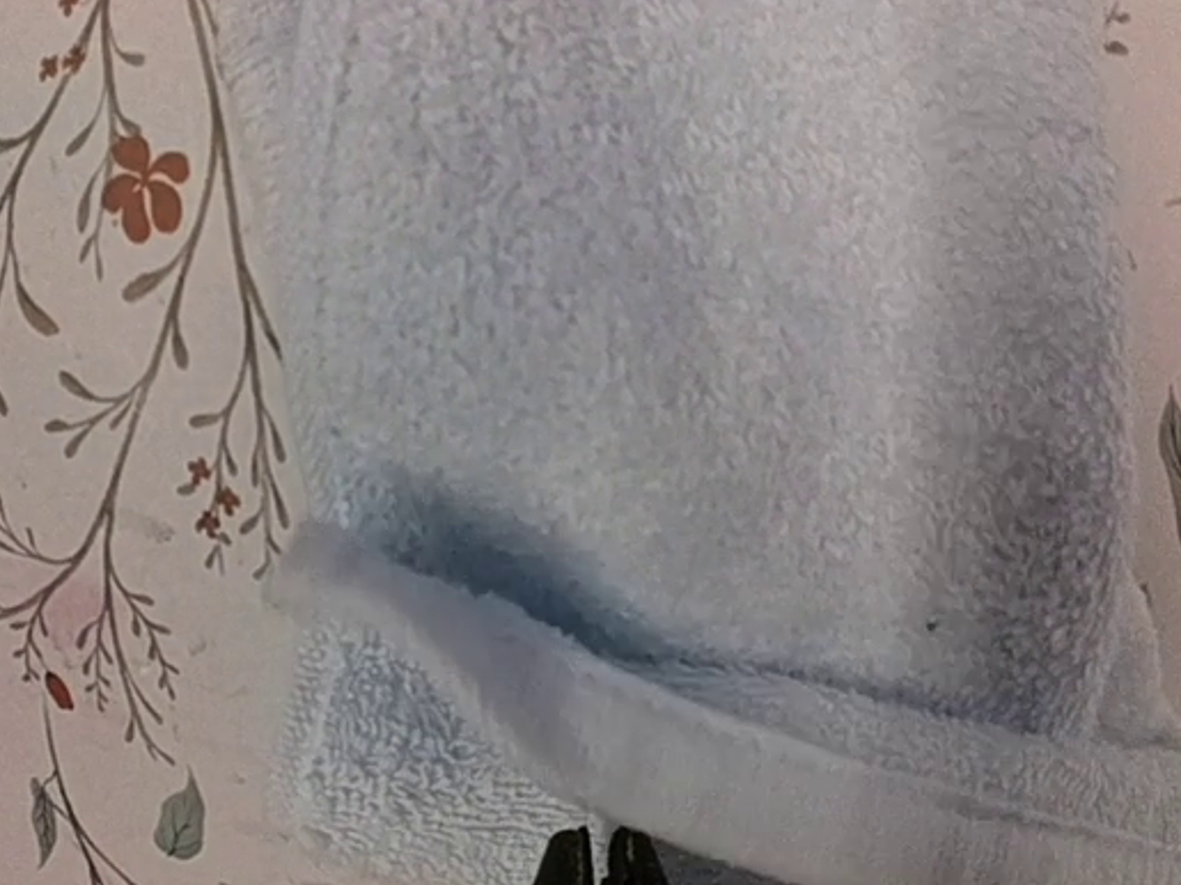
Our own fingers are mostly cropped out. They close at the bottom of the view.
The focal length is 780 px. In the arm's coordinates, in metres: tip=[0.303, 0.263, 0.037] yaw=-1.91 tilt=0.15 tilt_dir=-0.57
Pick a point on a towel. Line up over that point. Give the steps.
Towel: pixel (686, 235)
Spot straight below the gripper: (592, 730)
Gap right in the picture ~ 0.013 m
Gap up in the picture ~ 0.077 m
Picture right, in the arm's axes = (cos(yaw), sin(yaw)) = (cos(-1.91), sin(-1.91)) = (-0.333, -0.943)
Picture up, in the arm's axes = (-sin(yaw), cos(yaw)) = (0.943, -0.333)
Move = gap right * picture right + gap up * picture up = 0.013 * (-0.333, -0.943) + 0.077 * (0.943, -0.333) = (0.068, -0.038) m
Goal = tip + move = (0.303, 0.263) + (0.068, -0.038) = (0.371, 0.225) m
Distance to move = sqrt(0.068**2 + (-0.038)**2) = 0.078 m
Already lined up (within 0.02 m)? 0.078 >= 0.02, so no
